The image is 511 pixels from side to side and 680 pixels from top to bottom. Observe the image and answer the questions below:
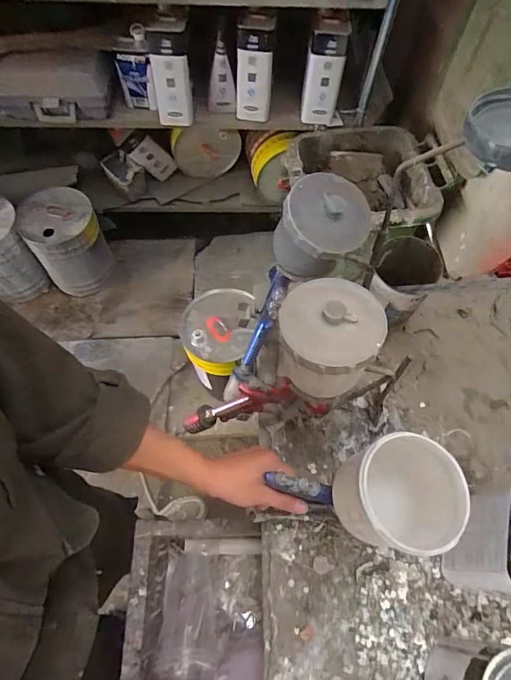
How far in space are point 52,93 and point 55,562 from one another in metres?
1.321

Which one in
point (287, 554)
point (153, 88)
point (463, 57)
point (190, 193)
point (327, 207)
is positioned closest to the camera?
point (327, 207)

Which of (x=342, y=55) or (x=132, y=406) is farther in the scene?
(x=342, y=55)

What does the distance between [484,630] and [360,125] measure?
1.360m

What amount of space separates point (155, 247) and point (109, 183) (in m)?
0.356

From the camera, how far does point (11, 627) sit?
29.1 centimetres

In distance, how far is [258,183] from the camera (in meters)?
1.633

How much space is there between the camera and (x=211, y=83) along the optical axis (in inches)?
50.45

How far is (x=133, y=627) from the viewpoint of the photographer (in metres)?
0.563

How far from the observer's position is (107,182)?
158.8cm

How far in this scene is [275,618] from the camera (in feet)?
1.700

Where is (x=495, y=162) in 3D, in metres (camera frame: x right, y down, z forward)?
(0.217, -0.162, 0.368)

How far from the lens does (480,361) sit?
69.2 centimetres

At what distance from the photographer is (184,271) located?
1.804 m

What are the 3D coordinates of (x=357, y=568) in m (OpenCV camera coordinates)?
(0.136, 0.304, 0.538)

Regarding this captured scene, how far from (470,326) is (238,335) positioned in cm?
65.4

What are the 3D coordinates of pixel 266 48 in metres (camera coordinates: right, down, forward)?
(0.031, -0.823, 1.143)

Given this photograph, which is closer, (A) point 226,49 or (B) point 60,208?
(A) point 226,49

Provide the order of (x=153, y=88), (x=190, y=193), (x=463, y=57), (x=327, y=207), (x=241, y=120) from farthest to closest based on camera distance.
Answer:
1. (x=190, y=193)
2. (x=241, y=120)
3. (x=153, y=88)
4. (x=463, y=57)
5. (x=327, y=207)

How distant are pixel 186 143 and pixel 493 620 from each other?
159.1 cm

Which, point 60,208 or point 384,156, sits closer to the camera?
point 384,156

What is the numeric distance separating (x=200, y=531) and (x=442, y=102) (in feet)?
4.673

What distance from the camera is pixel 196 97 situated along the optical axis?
1358 mm
